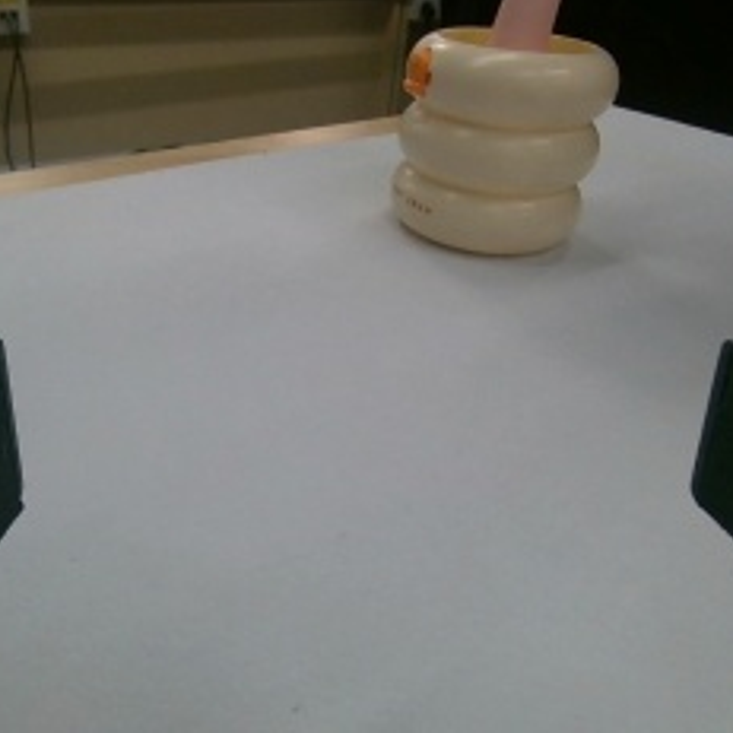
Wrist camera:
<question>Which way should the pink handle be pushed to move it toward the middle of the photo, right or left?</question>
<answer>left</answer>
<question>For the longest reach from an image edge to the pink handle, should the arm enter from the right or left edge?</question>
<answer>left</answer>
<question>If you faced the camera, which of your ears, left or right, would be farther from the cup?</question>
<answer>right</answer>
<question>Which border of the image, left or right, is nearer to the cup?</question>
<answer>right</answer>
